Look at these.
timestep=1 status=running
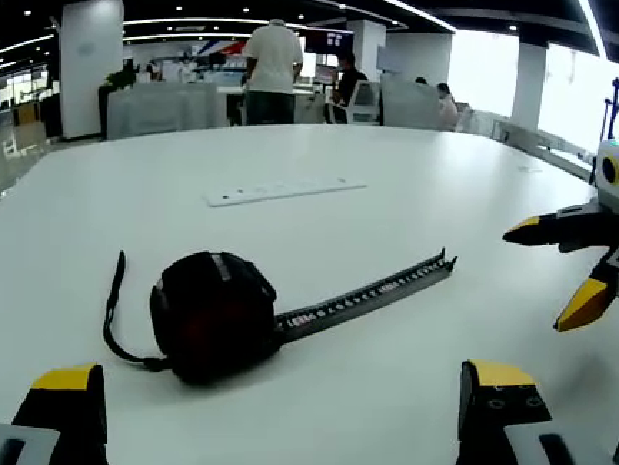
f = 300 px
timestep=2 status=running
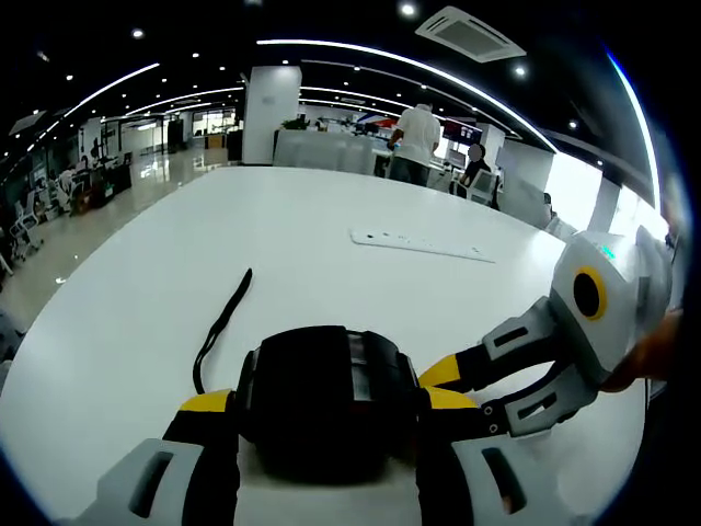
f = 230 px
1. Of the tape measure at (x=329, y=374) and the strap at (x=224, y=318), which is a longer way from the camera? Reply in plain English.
Between the tape measure at (x=329, y=374) and the strap at (x=224, y=318), the object deeper in the scene is the strap.
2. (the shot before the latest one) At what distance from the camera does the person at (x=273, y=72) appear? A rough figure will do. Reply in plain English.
Judging by eye, the person at (x=273, y=72) is 257 cm from the camera.
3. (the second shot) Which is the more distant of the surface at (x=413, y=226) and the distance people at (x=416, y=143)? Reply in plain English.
Of the surface at (x=413, y=226) and the distance people at (x=416, y=143), the one with the larger depth is the distance people at (x=416, y=143).
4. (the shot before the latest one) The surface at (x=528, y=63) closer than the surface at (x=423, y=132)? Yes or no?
no
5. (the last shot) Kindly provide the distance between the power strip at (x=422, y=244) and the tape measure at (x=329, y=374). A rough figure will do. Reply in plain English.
The distance separating the power strip at (x=422, y=244) and the tape measure at (x=329, y=374) is roughly 35 cm.
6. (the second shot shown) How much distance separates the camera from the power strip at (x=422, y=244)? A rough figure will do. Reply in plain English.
The depth of the power strip at (x=422, y=244) is 38 cm.
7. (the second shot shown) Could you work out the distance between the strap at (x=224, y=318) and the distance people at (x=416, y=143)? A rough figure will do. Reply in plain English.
The distance from the strap at (x=224, y=318) to the distance people at (x=416, y=143) is 281 cm.
